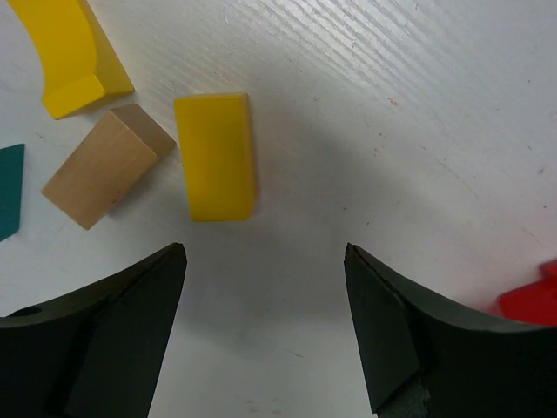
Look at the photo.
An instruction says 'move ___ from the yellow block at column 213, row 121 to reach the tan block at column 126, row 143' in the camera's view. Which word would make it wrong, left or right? Right.
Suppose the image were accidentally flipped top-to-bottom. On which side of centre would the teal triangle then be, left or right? Left.
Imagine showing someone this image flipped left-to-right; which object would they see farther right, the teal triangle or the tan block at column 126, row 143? The teal triangle.
